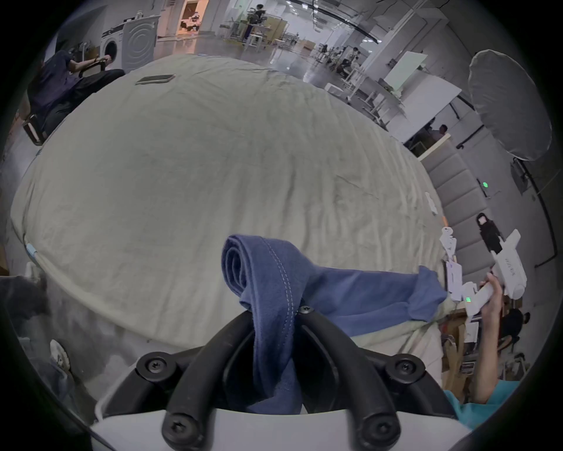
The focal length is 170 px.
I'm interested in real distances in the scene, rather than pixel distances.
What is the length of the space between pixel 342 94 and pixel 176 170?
3.880 metres

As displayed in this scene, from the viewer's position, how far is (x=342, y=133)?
539mm

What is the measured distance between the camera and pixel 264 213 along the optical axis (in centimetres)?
27.7

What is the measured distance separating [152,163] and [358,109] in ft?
12.469

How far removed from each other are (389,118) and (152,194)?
411.5cm

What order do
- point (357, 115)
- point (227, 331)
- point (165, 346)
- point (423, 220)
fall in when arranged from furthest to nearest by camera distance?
point (357, 115) → point (423, 220) → point (165, 346) → point (227, 331)

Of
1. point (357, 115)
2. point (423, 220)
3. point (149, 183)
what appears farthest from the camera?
point (357, 115)

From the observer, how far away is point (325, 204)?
33.9cm

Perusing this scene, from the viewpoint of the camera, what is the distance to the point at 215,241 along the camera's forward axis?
0.228 m

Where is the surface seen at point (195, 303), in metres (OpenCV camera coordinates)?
(-0.112, 0.100, 0.185)

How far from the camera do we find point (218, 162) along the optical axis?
283 mm

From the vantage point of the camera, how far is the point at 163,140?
255mm

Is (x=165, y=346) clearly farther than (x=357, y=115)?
No

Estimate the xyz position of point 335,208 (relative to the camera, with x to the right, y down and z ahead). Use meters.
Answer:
(0.116, -0.039, 0.347)

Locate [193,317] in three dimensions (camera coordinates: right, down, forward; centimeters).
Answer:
(-11.4, 11.7, 17.6)

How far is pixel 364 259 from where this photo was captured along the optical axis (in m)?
0.325

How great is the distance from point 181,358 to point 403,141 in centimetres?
337.1

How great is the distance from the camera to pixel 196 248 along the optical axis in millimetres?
213

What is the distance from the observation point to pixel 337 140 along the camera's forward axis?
49.3cm

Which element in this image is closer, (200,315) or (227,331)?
(227,331)

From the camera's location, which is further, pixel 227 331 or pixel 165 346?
pixel 165 346

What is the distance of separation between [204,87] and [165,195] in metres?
0.440

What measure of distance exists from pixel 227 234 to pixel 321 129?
18.14 inches
